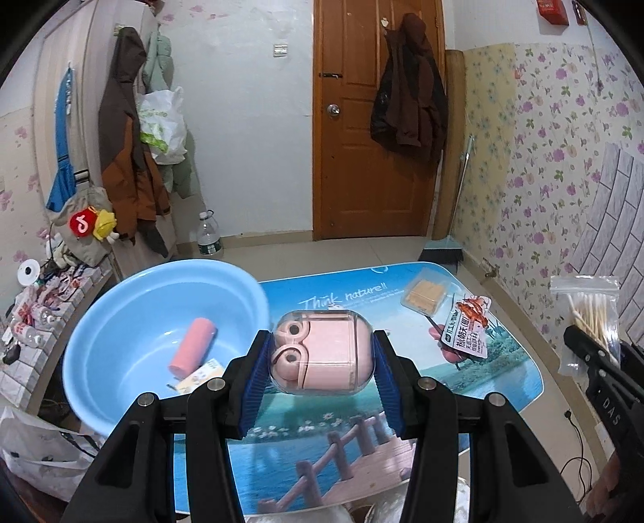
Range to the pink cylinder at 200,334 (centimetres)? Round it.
29 cm
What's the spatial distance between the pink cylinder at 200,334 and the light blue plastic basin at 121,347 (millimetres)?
127 mm
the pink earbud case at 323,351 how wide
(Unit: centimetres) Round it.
4 cm
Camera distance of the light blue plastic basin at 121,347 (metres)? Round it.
0.25 m
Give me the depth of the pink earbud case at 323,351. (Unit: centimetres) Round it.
10 cm
